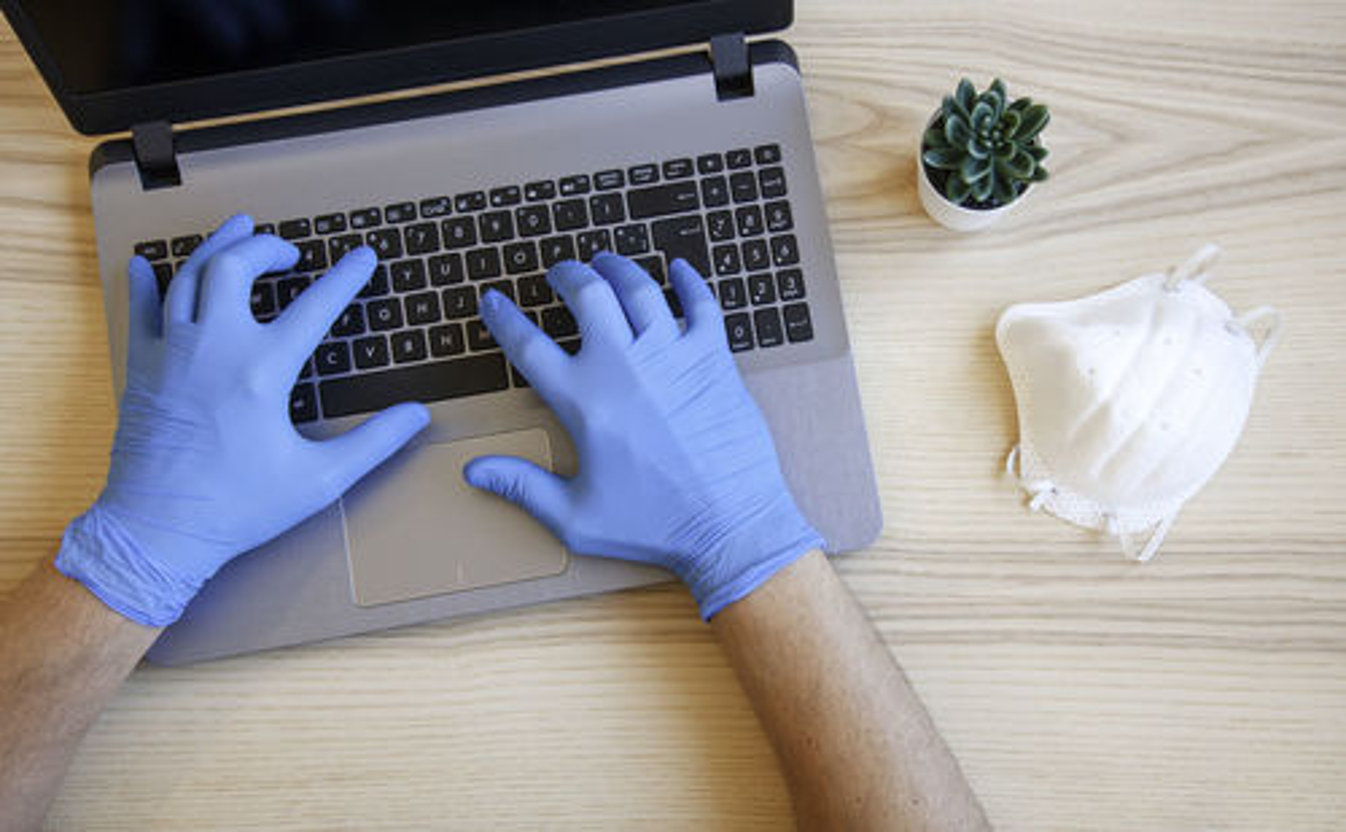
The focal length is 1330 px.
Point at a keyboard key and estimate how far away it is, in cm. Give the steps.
Position in the image: (413, 383)
Edge pixels: (321, 397), (504, 370)
Apparent size = √((504 − 321)² + (397 − 370)²) = 185 px
Real size ≈ 9.8 cm
Depth = focal length × real size ÷ apparent size = 1330 × 9.8 ÷ 185 = 70.5 cm
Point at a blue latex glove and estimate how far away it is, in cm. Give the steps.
Position in the image: (219, 426)
Edge pixels: (127, 615), (294, 249)
Apparent size = √((294 − 127)² + (615 − 249)²) = 402 px
Real size ≈ 20.7 cm
Depth = focal length × real size ÷ apparent size = 1330 × 20.7 ÷ 402 = 68.5 cm
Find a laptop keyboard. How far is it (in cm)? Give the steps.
Position in the image: (512, 259)
Edge pixels: (162, 286), (792, 222)
Apparent size = √((792 − 162)² + (286 − 222)²) = 633 px
Real size ≈ 33.7 cm
Depth = focal length × real size ÷ apparent size = 1330 × 33.7 ÷ 633 = 70.8 cm
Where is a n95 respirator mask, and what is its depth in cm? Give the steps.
Position in the image: (1131, 399)
Edge pixels: (1043, 510), (1218, 251)
Apparent size = √((1218 − 1043)² + (510 − 251)²) = 313 px
Real size ≈ 16.1 cm
Depth = focal length × real size ÷ apparent size = 1330 × 16.1 ÷ 313 = 68.4 cm
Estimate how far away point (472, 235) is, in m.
0.710
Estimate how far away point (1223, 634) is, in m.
0.695
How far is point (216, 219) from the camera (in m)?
0.716
